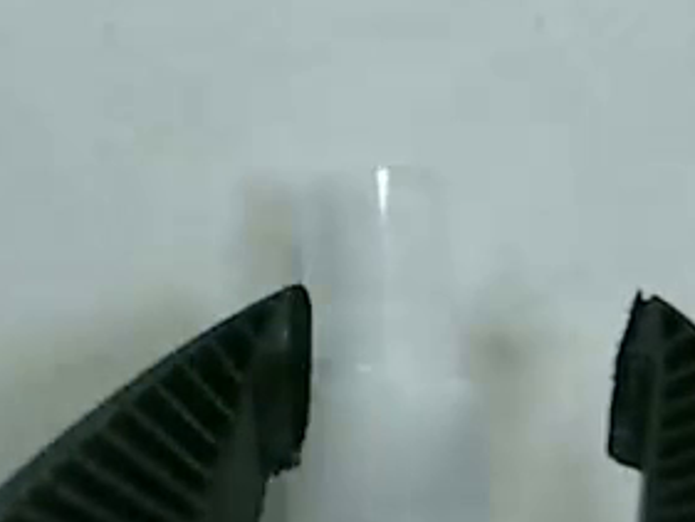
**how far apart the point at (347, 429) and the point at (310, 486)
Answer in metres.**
0.009m.

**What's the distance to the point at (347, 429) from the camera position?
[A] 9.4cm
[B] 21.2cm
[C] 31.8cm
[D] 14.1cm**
D

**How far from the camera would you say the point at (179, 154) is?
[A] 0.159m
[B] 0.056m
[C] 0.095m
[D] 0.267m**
A

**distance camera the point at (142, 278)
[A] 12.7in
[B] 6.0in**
B

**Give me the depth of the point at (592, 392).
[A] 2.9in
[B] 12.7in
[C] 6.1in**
C

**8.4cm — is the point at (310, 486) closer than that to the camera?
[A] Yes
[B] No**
B

